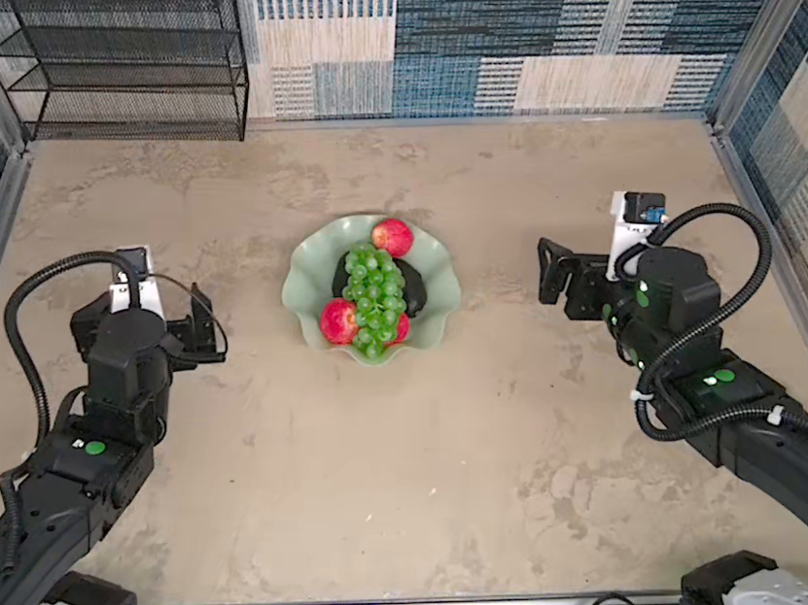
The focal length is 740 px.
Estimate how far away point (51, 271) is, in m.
0.585
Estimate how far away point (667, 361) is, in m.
0.634
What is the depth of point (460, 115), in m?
1.282
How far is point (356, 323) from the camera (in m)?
0.907
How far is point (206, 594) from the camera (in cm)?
79.3
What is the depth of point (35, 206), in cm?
113.7
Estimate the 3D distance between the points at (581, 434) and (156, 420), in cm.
53.0
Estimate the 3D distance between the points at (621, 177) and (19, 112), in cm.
98.9
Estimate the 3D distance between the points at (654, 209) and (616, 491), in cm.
36.3
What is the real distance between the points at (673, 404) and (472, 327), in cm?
40.4
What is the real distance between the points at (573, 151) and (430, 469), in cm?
58.7
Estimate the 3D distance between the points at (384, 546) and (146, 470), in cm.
32.7
